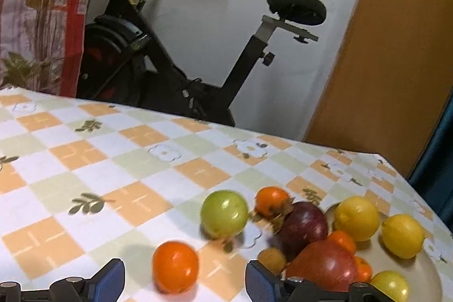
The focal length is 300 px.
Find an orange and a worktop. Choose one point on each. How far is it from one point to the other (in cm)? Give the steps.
Orange: pixel (176, 266), depth ≈ 21.7 cm
Worktop: pixel (37, 180), depth ≈ 29.7 cm
Gap in the image plane ≈ 16.6 cm
Depth gap = 29.7 - 21.7 = 8.0 cm
Distance = sqrt(gap in the image plane^2 + depth gap^2) = sqrt(16.6^2 + 8.0^2) = 18.4 cm
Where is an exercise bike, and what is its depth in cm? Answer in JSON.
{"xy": [238, 76], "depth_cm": 100.4}
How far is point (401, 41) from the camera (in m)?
0.498
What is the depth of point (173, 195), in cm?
33.2
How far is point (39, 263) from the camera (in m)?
0.220
